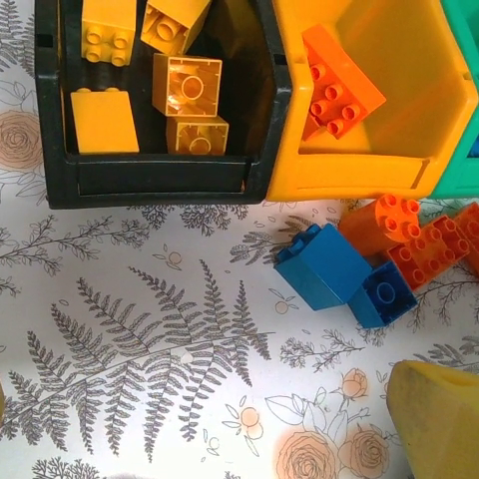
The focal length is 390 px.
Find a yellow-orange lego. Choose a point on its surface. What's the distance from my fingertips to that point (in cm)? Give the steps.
Where the fingertips would meet: pixel (194, 382), depth ~ 9.4 cm
Yellow-orange lego: pixel (107, 20), depth ~ 22.7 cm
Forward = object depth - fingertip depth = 22.7 - 9.4 = 13.3 cm
Right of the fingertips ~ -4.9 cm
Down from the fingertips ~ -16.4 cm
Total distance = sqrt(forward**2 + right**2 + down**2) = sqrt(13.3**2 + (-4.9)**2 + (-16.4)**2) = 21.7 cm
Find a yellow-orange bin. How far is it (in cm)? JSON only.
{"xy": [399, 40], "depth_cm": 26.2}
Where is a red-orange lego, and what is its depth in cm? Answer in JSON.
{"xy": [346, 97], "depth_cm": 23.1}
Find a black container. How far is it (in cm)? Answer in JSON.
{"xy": [239, 34], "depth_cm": 22.3}
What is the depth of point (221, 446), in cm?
21.0
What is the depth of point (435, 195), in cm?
25.7
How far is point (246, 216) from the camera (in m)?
0.254
